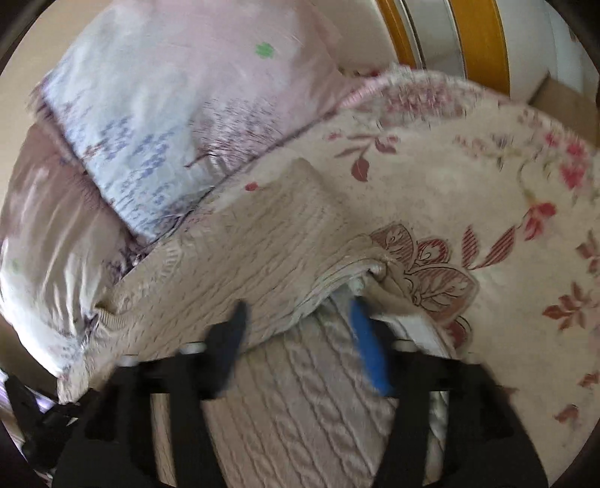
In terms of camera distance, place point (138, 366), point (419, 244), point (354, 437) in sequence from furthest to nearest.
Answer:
1. point (419, 244)
2. point (354, 437)
3. point (138, 366)

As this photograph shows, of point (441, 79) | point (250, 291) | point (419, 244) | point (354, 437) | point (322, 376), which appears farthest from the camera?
point (441, 79)

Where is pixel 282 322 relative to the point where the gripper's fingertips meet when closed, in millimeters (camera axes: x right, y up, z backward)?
(-12, -11, -9)

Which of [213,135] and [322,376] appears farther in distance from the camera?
[213,135]

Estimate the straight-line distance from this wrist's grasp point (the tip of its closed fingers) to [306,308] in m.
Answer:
0.005

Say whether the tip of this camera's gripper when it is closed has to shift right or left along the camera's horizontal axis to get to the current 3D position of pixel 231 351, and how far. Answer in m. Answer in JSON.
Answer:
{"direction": "left", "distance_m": 0.029}

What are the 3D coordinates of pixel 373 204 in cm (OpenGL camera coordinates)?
(6.1, 3.4, -18.4)

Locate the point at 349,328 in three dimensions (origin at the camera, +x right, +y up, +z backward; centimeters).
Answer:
(2.7, -4.7, -12.1)

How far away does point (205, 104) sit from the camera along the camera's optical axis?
0.222 metres

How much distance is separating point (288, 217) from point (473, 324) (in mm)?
160

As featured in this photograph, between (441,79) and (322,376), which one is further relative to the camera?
(441,79)

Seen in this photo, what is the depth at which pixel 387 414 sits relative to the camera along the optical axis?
3.36 inches

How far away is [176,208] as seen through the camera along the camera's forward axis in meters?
0.285

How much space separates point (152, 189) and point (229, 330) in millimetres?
258

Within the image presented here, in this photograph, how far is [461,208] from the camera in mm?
145

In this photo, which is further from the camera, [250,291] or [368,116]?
[368,116]

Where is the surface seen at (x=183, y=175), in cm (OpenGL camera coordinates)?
(-15.3, 9.1, -26.4)

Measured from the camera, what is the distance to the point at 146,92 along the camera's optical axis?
184mm

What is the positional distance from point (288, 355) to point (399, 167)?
0.184 metres

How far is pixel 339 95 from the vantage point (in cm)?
30.4

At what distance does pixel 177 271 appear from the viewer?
22.9 centimetres

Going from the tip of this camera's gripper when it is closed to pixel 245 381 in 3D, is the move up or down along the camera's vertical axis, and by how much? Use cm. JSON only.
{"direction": "down", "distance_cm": 5.2}

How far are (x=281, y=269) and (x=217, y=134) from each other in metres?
0.202

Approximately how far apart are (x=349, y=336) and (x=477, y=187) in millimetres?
159

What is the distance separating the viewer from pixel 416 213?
0.530ft

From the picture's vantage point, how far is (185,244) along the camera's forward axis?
9.71 inches

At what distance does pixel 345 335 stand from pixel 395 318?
3.2 centimetres
